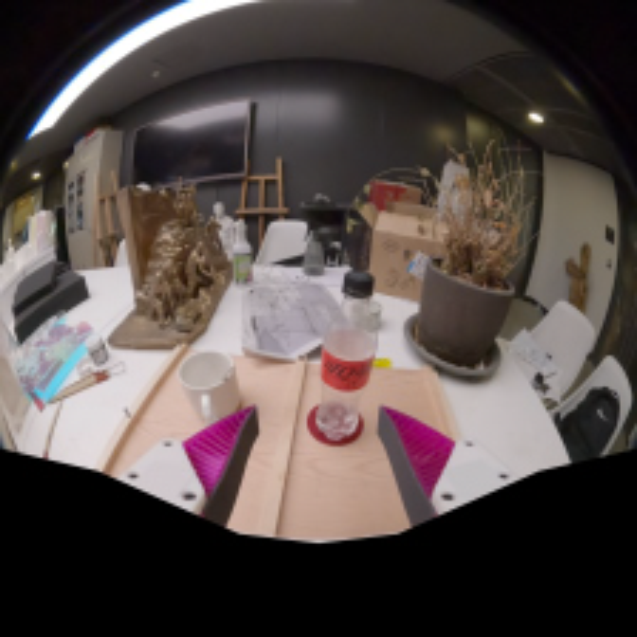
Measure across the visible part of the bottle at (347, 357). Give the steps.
Physical size ≈ 5.5 cm
Endpoints: (321, 352), (372, 362)
Size in pixels = √((372 - 321)² + (362 - 352)²) = 52 px
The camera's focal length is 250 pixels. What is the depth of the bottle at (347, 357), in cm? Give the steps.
Distance from the camera = focal length · physical size / size in pixels = 250 · 5.5 / 52 = 26.4 cm
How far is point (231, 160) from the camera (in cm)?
189.9
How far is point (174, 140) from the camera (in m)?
1.705
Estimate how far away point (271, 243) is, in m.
1.745
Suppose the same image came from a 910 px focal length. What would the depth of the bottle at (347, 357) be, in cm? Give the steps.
Distance from the camera = focal length · physical size / size in pixels = 910 · 5.5 / 52 = 96.2 cm
